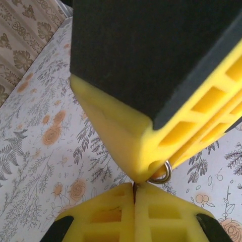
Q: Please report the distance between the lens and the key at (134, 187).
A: ~3 inches
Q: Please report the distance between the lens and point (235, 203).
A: ~7 inches
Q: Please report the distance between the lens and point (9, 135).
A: ~18 inches
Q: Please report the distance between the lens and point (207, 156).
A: ~9 inches
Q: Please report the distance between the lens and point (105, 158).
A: ~12 inches
